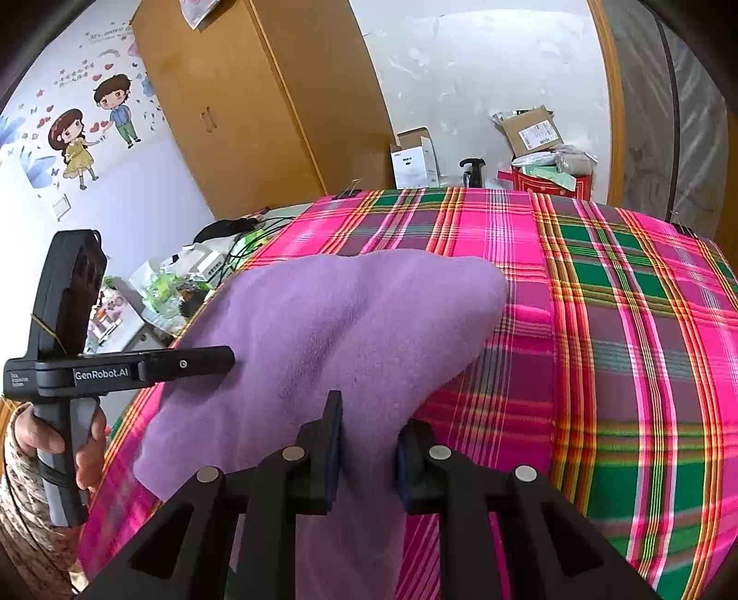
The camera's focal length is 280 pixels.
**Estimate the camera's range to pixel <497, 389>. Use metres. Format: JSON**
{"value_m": 0.165}

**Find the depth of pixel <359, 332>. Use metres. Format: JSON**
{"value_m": 0.138}

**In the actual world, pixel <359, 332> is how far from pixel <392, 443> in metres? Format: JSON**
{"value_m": 0.062}

